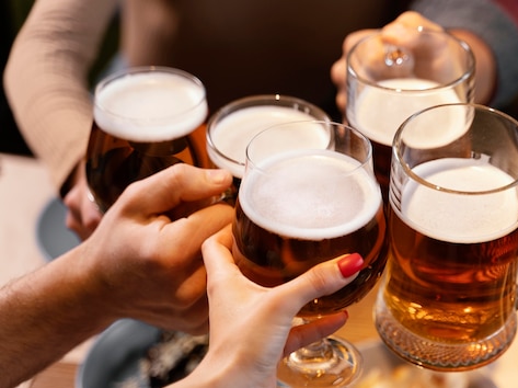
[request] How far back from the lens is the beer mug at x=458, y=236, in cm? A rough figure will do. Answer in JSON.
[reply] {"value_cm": 62}
